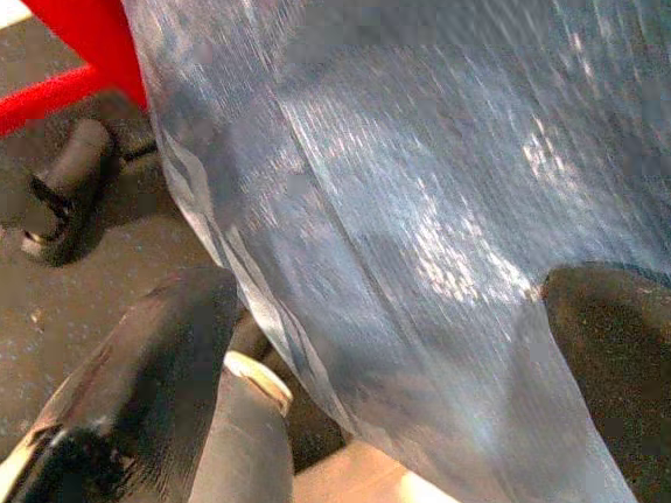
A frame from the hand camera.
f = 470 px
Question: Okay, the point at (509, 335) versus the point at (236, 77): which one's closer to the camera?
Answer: the point at (509, 335)

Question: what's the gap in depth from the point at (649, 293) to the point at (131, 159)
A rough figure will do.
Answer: 55 centimetres

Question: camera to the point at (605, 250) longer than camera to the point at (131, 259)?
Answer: nope

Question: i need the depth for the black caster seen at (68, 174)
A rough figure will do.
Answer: 58 centimetres

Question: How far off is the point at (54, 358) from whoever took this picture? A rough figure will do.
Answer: 63 centimetres

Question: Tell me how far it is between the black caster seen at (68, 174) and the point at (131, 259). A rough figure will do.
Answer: 13 centimetres

